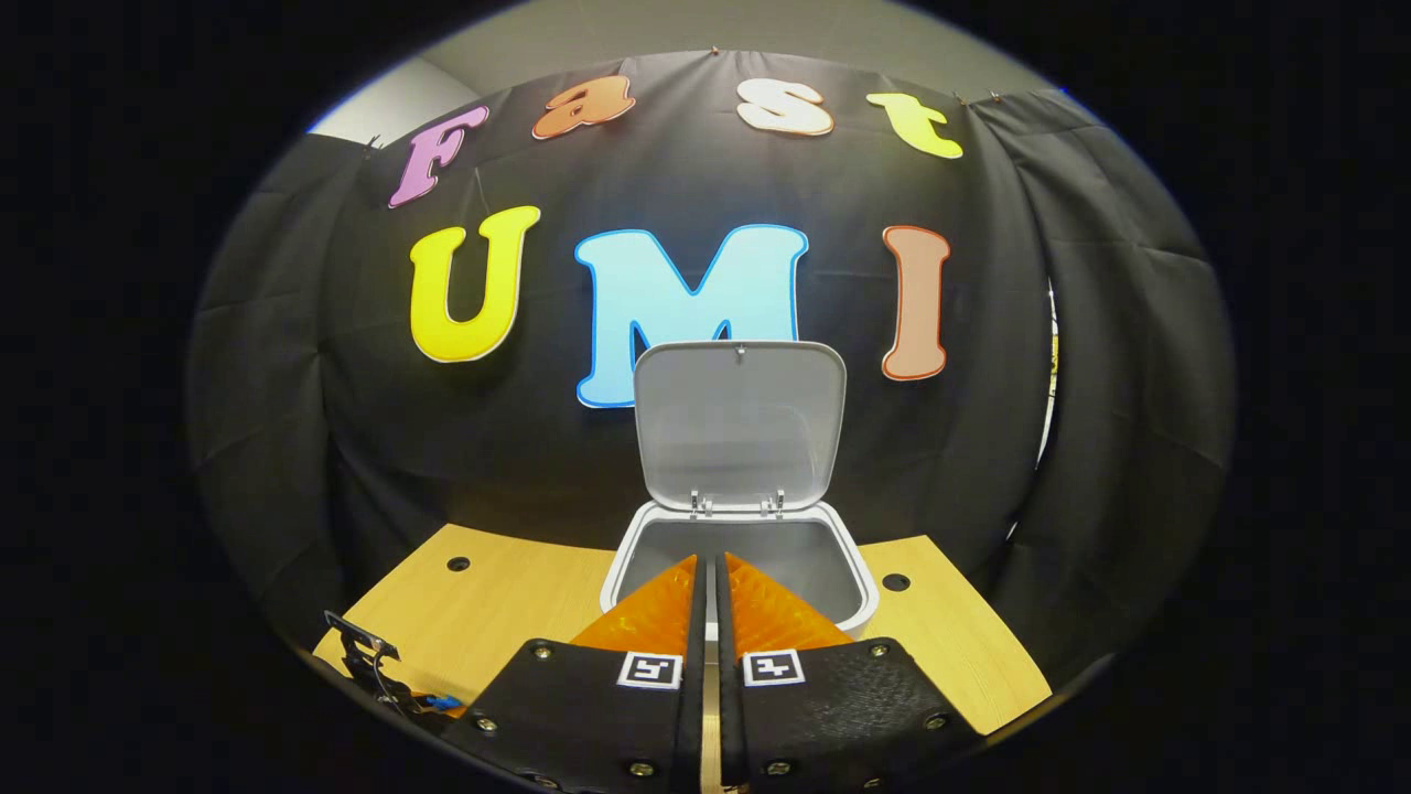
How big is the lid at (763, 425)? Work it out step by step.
Actual span ≈ 19.1 cm
Endpoints: (637, 425), (840, 425)
Span in the image = 840 - 637 = 203 px
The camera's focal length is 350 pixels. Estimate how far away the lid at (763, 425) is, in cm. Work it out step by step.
Depth = focal length × actual span / span in the image = 350 × 19.1 / 203 = 32.9 cm
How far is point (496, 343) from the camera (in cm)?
47.3
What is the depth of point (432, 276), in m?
0.443
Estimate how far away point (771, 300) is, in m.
0.471
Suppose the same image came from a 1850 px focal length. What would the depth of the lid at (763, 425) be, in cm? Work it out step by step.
Depth = focal length × actual span / span in the image = 1850 × 19.1 / 203 = 174.1 cm
